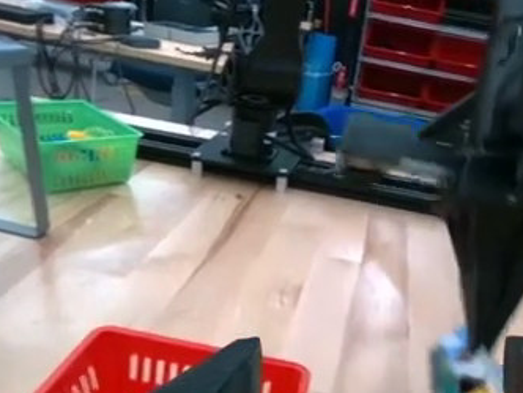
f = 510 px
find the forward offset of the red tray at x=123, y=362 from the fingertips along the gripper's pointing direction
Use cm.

13.5 cm.

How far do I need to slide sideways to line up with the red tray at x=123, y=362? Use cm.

Left 12.2 cm.

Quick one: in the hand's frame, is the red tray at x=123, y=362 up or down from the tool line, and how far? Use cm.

Down 7.7 cm.

